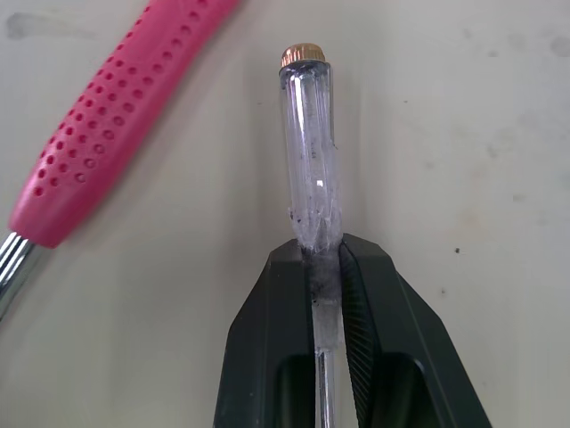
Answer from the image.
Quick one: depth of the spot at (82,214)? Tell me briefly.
99 mm.
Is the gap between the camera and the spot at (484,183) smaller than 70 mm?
no
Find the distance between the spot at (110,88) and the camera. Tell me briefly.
98 mm from the camera.
